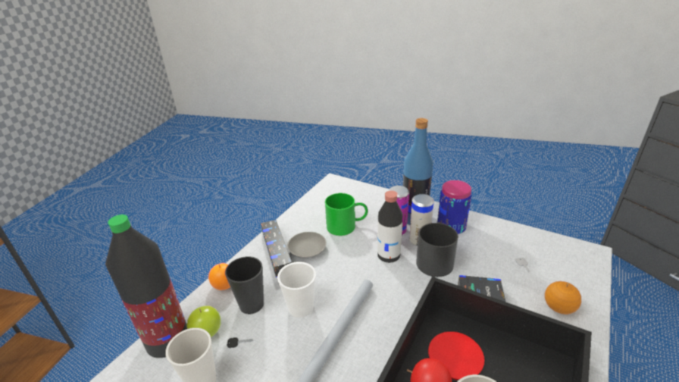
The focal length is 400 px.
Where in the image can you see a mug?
[343, 217]

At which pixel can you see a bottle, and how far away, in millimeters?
(418,165), 1028 millimeters

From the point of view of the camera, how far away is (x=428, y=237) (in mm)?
1005

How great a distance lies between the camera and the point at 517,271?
965 millimetres

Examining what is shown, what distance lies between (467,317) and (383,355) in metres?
0.203

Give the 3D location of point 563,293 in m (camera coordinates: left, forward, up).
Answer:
(-0.460, 0.825, -0.211)

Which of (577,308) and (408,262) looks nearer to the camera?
(577,308)

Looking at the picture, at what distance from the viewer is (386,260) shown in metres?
1.005

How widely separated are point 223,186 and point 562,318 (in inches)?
95.09

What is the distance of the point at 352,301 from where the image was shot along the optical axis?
2.867 ft

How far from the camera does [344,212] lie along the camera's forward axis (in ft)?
3.487

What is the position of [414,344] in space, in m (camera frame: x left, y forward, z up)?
(-0.151, 0.803, -0.307)

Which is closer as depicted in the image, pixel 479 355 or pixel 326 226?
pixel 479 355

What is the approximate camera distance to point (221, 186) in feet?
9.395

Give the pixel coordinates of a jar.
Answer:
(455, 205)

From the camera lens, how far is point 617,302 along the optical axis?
6.090 feet

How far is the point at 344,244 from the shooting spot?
1073 millimetres

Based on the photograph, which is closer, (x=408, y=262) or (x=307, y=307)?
(x=307, y=307)

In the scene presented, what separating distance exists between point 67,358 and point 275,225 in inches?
52.03

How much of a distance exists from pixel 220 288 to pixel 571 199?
240.2 centimetres

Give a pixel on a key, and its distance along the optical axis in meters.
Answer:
(236, 342), 0.822 meters
